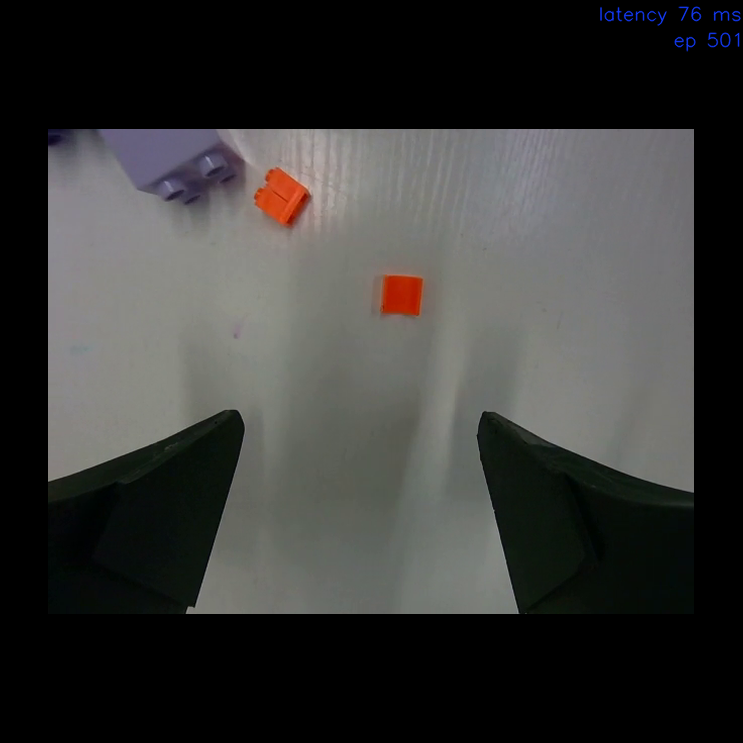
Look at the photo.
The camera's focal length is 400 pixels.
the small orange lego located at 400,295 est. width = 1.7 cm
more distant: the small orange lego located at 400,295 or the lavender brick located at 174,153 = The small orange lego
